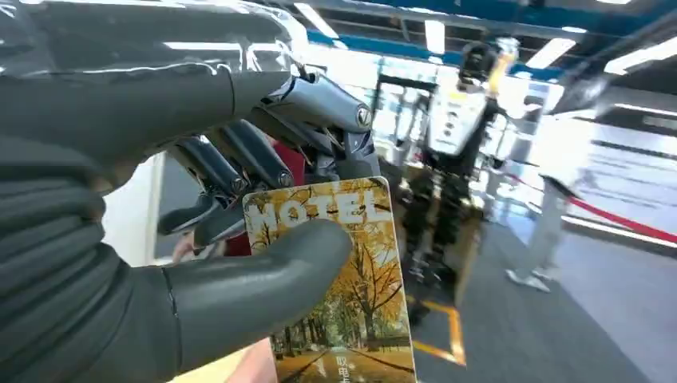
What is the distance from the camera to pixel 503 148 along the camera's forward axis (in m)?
1.690

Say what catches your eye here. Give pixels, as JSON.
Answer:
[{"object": "card", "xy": [351, 287]}]
